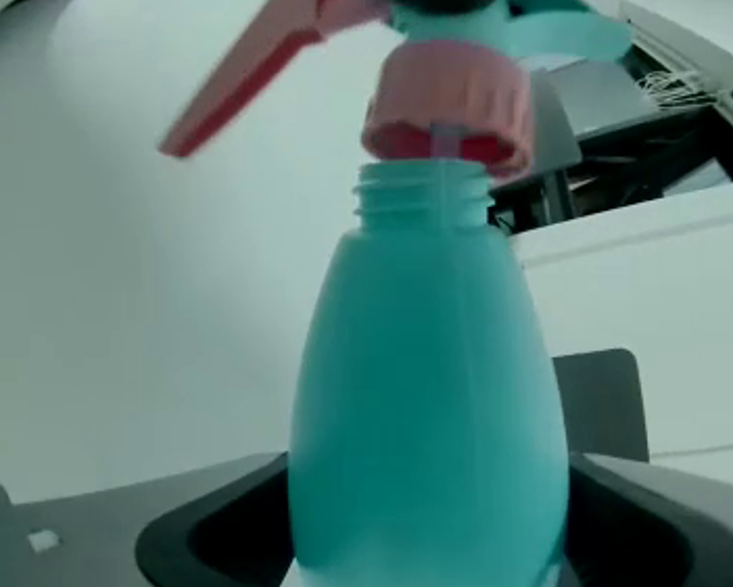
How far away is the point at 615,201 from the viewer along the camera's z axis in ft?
3.630

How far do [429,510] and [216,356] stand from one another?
0.656ft

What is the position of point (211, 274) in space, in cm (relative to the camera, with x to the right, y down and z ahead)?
(-11.4, -1.4, 22.8)

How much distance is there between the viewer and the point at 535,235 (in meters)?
0.705

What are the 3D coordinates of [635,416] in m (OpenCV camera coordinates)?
(0.251, 0.120, 0.220)

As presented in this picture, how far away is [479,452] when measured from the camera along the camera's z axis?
0.061 m

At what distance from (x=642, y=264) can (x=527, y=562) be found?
70.4 centimetres

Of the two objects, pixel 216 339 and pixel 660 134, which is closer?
pixel 216 339

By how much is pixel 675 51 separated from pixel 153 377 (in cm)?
217.4

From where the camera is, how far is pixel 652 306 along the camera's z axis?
44.8cm

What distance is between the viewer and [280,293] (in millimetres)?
269

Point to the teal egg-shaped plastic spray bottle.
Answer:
(427, 425)

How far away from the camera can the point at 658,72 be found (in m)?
0.994

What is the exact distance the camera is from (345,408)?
2.73 inches

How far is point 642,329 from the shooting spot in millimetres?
444

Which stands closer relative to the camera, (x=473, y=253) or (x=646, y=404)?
(x=473, y=253)

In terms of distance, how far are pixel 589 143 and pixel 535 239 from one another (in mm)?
827

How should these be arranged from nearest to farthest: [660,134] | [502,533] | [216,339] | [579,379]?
[502,533] → [216,339] → [579,379] → [660,134]
